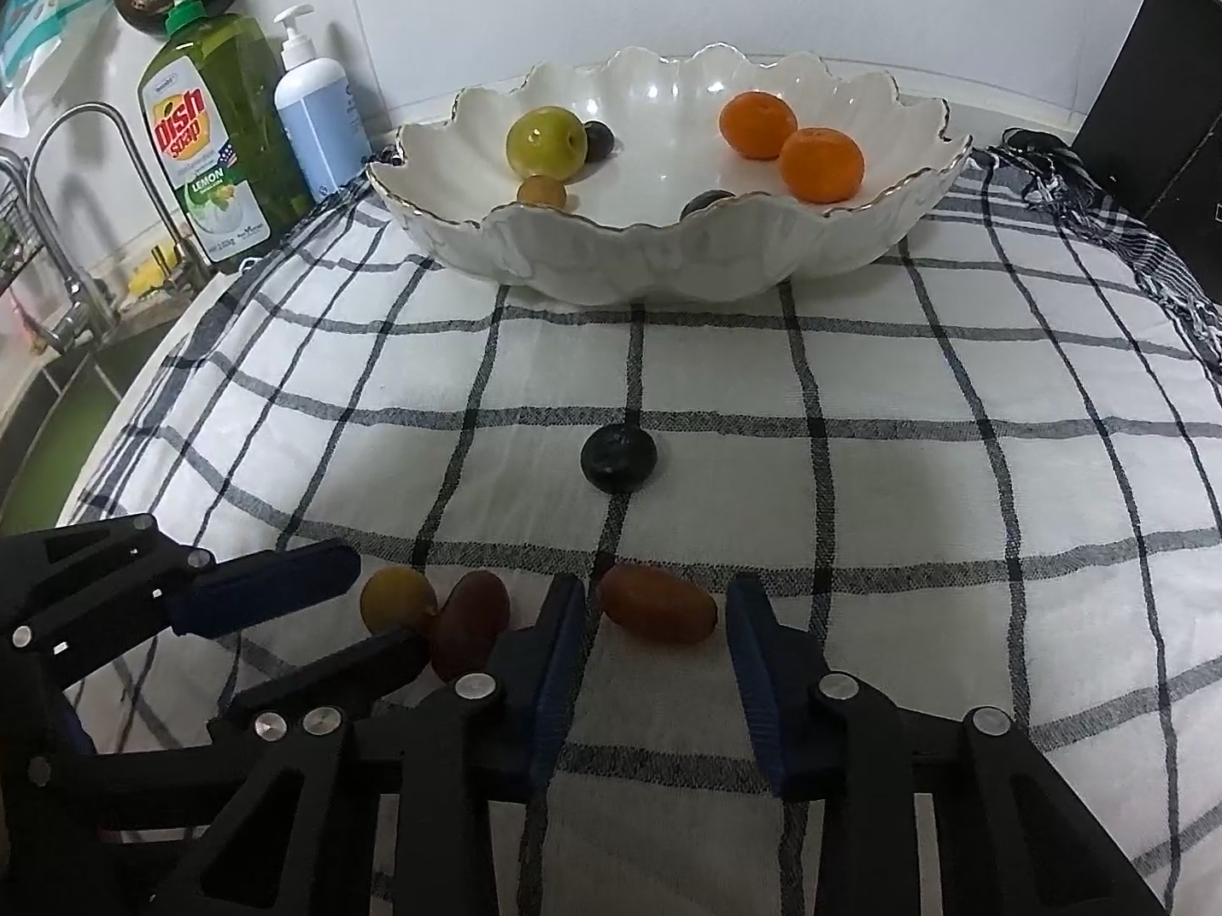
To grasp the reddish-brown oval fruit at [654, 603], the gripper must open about 17 millimeters.
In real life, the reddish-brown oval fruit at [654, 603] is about 30 millimeters long.
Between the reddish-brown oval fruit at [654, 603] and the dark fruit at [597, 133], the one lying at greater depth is the dark fruit.
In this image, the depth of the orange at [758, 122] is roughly 264 millimeters.
